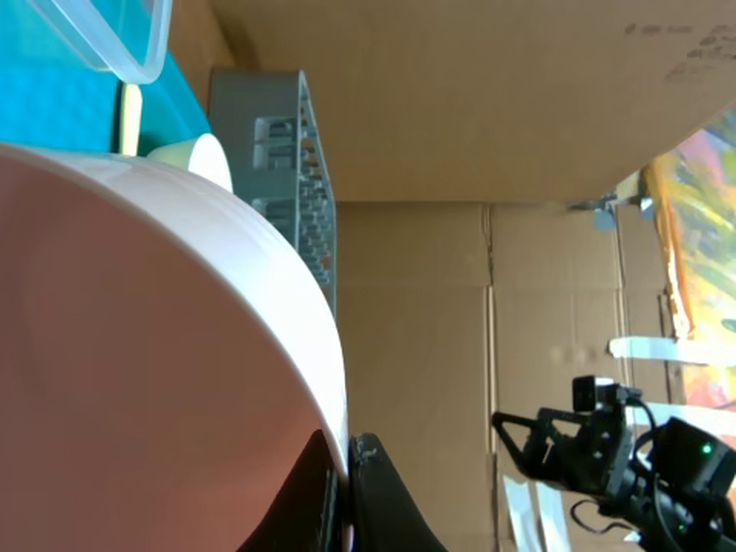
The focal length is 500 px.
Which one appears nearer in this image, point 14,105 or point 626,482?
point 14,105

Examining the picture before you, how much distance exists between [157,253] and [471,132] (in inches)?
31.68

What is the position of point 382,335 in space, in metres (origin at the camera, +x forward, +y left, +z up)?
(1.169, -0.032, -0.138)

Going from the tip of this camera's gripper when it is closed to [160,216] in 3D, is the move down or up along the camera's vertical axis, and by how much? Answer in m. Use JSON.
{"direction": "up", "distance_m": 0.043}

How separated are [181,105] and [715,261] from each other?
126.5 cm

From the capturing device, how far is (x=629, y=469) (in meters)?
0.52

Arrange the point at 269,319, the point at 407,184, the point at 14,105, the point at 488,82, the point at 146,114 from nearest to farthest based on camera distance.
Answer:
the point at 269,319 → the point at 14,105 → the point at 146,114 → the point at 488,82 → the point at 407,184

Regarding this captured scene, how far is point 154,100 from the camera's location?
0.40 meters

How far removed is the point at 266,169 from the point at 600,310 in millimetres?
948

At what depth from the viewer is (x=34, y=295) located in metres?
0.12

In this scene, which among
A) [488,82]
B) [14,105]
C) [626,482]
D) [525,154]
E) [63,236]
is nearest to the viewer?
[63,236]

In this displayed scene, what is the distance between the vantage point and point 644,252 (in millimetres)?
1214

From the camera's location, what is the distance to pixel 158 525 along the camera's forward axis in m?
0.13

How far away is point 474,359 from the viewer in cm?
116.5

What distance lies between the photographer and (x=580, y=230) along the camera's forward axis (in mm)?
1218

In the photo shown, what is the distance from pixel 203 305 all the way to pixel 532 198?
43.90 inches

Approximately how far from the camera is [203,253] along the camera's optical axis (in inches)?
2.80

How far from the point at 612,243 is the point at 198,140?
3.628 feet

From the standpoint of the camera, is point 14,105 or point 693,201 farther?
point 693,201

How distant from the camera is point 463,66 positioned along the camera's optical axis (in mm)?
673

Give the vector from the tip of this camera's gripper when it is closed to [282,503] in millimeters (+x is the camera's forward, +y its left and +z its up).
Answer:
(-30, 6, 4)

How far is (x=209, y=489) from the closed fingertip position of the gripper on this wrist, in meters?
0.06

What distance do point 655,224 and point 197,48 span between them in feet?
3.71

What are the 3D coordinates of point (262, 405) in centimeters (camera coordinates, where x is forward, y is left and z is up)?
(13.0, 2.8, -3.4)

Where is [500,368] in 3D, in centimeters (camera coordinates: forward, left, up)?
(116.4, -30.5, -21.4)

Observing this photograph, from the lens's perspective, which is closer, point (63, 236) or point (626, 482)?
point (63, 236)

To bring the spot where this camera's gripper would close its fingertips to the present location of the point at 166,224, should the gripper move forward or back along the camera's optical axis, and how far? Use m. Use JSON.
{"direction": "back", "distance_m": 0.025}
